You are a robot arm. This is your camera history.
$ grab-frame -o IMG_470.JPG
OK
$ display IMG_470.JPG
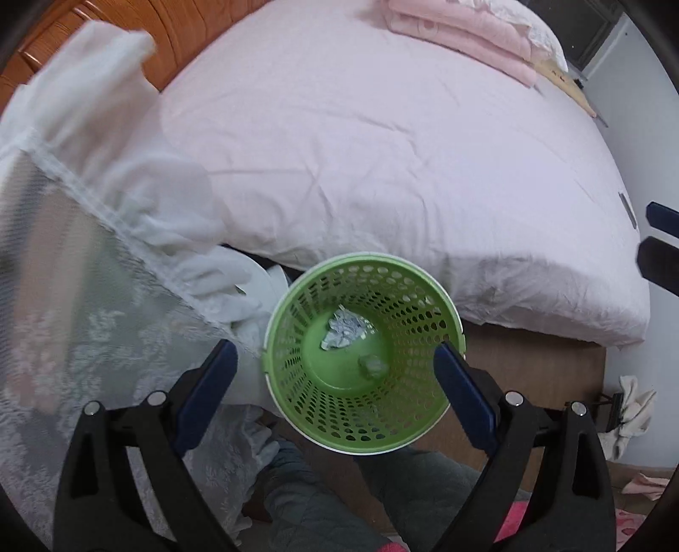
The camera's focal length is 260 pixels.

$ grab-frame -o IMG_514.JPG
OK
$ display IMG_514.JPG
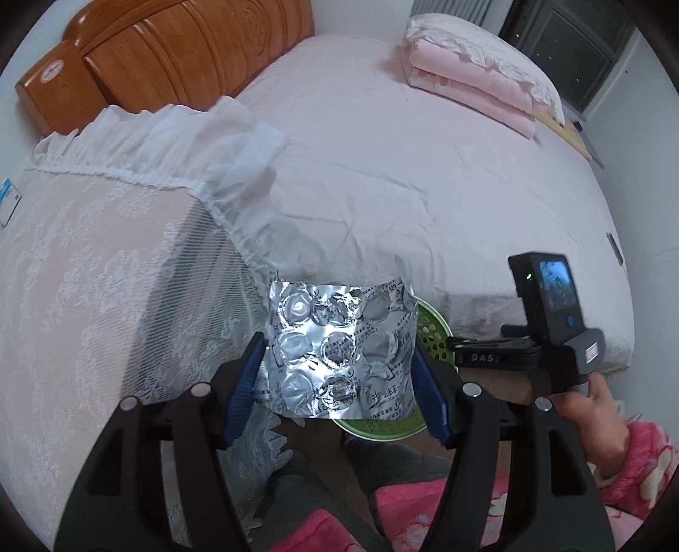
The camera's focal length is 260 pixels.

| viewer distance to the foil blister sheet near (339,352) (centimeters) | 10.7 |
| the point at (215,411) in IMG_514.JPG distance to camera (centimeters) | 6.6 |
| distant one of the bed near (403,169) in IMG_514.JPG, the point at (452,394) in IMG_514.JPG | bed near (403,169) in IMG_514.JPG |
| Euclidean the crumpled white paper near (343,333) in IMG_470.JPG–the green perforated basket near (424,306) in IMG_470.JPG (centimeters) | 21.2 |
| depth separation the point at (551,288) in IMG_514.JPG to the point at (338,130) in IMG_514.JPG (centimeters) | 47.7 |
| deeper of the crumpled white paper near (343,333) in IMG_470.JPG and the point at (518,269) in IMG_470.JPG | crumpled white paper near (343,333) in IMG_470.JPG |
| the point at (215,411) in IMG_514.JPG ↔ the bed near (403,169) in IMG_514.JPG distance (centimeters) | 64.9 |
